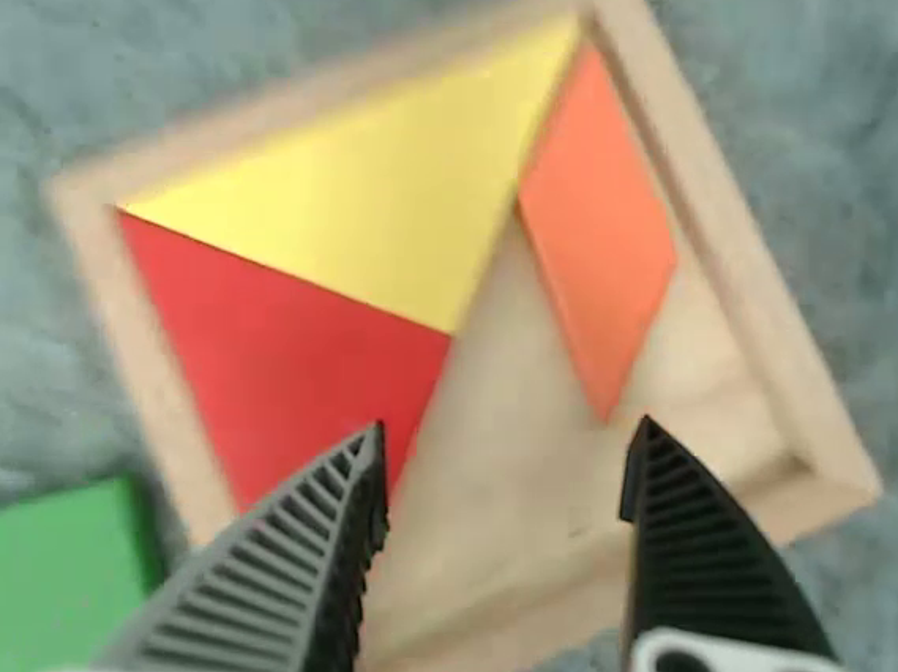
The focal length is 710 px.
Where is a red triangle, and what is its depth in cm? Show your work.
Pixel: (289, 363)
Edge pixels: (217, 455), (286, 275)
Size in the image = √((286 - 217)² + (455 - 275)²) = 193 px
Real size ≈ 3.7 cm
Depth = focal length · real size / size in the image = 710 · 3.7 / 193 = 13.6 cm
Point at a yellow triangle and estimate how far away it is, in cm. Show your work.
Pixel: (377, 204)
Edge pixels: (347, 108), (441, 330)
Size in the image = √((441 - 347)² + (330 - 108)²) = 241 px
Real size ≈ 4.8 cm
Depth = focal length · real size / size in the image = 710 · 4.8 / 241 = 14.1 cm
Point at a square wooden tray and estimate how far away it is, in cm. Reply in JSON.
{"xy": [501, 571], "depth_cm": 14.0}
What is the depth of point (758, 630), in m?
0.08
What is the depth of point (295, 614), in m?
0.08
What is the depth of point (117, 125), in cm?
15.0
